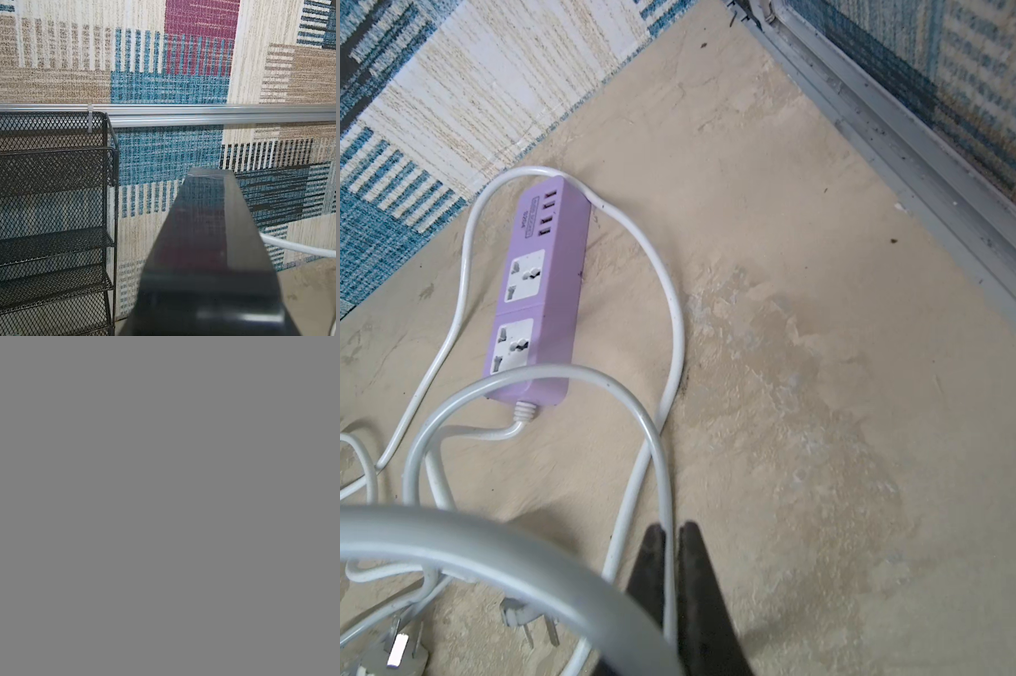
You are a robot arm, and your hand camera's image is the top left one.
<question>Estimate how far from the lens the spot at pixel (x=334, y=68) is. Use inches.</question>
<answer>I'd estimate 22 inches.</answer>
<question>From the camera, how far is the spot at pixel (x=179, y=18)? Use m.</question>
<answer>Approximately 0.43 metres.</answer>
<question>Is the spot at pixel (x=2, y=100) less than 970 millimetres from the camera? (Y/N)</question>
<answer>Y.</answer>
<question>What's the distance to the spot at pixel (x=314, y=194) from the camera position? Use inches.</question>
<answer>Approximately 27 inches.</answer>
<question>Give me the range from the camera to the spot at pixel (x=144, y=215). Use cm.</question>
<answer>54 centimetres or so.</answer>
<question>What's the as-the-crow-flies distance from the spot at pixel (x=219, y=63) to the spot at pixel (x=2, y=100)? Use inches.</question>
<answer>It's about 13 inches.</answer>
